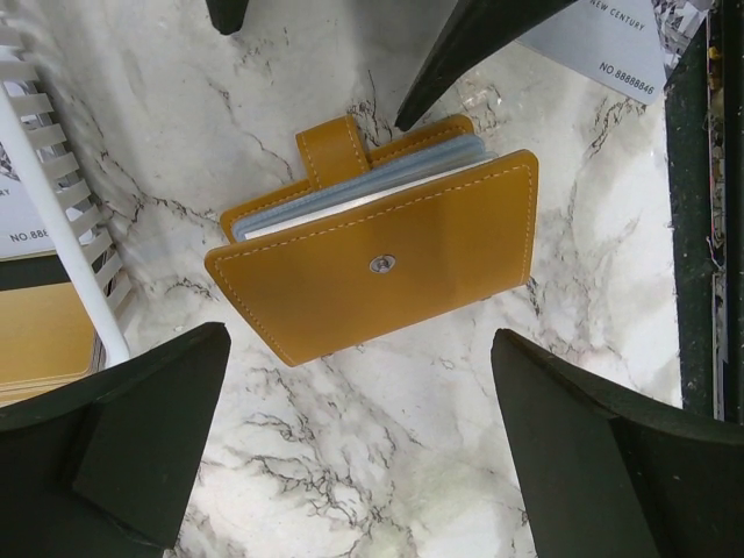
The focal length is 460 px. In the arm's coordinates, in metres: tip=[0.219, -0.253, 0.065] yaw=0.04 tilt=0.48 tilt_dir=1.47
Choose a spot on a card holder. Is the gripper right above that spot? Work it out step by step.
Card holder: pixel (321, 285)
Spot straight below the gripper: (354, 318)
Error right in the image ≈ -0.010 m
Error up in the image ≈ 0.017 m
Image right, in the arm's axes = (cos(yaw), sin(yaw)) = (cos(0.04), sin(0.04)) = (0.999, 0.040)
Image up, in the arm's axes = (-sin(yaw), cos(yaw)) = (-0.040, 0.999)
Move = error right * image right + error up * image up = -0.010 * (0.999, 0.040) + 0.017 * (-0.040, 0.999) = (-0.011, 0.017) m
Target = tip + move = (0.219, -0.253) + (-0.011, 0.017) = (0.208, -0.236) m
Length of the move = sqrt((-0.011)^2 + 0.017^2) = 0.02025 m
Lined up (within 0.02 m)? 0.02025 >= 0.02, so no
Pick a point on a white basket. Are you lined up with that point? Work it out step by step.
White basket: pixel (31, 167)
Spot straight below the gripper: (354, 318)
Error right in the image ≈ -0.088 m
Error up in the image ≈ 0.058 m
Image right, in the arm's axes = (cos(yaw), sin(yaw)) = (cos(0.04), sin(0.04)) = (0.999, 0.040)
Image up, in the arm's axes = (-sin(yaw), cos(yaw)) = (-0.040, 0.999)
Move = error right * image right + error up * image up = -0.088 * (0.999, 0.040) + 0.058 * (-0.040, 0.999) = (-0.090, 0.054) m
Target = tip + move = (0.219, -0.253) + (-0.090, 0.054) = (0.129, -0.199) m
Length of the move = sqrt((-0.090)^2 + 0.054^2) = 0.105 m
Lined up (within 0.02 m)? 0.105 >= 0.02, so no
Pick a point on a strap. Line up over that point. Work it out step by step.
Strap: pixel (331, 150)
Spot straight below the gripper: (354, 318)
Error right in the image ≈ -0.006 m
Error up in the image ≈ 0.057 m
Image right, in the arm's axes = (cos(yaw), sin(yaw)) = (cos(0.04), sin(0.04)) = (0.999, 0.040)
Image up, in the arm's axes = (-sin(yaw), cos(yaw)) = (-0.040, 0.999)
Move = error right * image right + error up * image up = -0.006 * (0.999, 0.040) + 0.057 * (-0.040, 0.999) = (-0.008, 0.057) m
Target = tip + move = (0.219, -0.253) + (-0.008, 0.057) = (0.211, -0.196) m
Length of the move = sqrt((-0.008)^2 + 0.057^2) = 0.058 m
Lined up before the move (within 0.02 m)? 0.058 >= 0.02, so no
